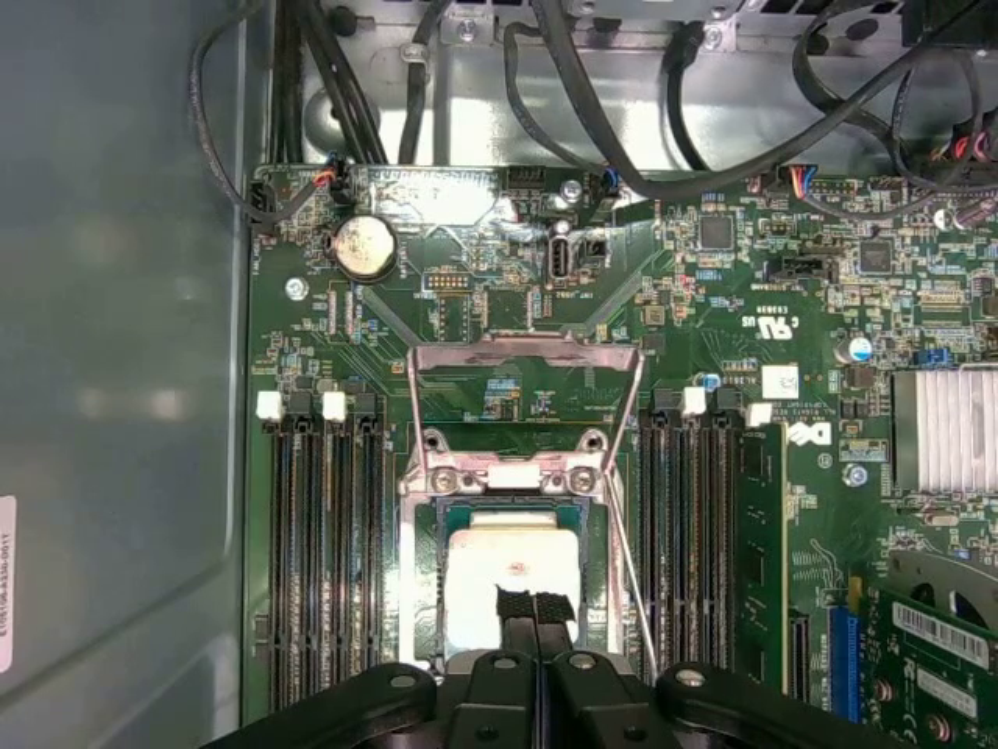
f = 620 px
<question>Pushing a blind up over this picture from the bottom, which disappears first: the cpu or the round coin battery at 365,245?</question>
<answer>The cpu</answer>
<question>Which way would a fan aimed from the cpu at the finned heatsink push the air, right or left as seen by the camera?</question>
<answer>Right</answer>
<question>If the picture were rotated 270 degrees clockwise, would the finned heatsink appear below or above the cpu?</question>
<answer>Above</answer>
<question>If detections are sorted by top-left-origin y in ascending order, which comes first, the finned heatsink or the round coin battery at 365,245?</question>
<answer>The round coin battery</answer>
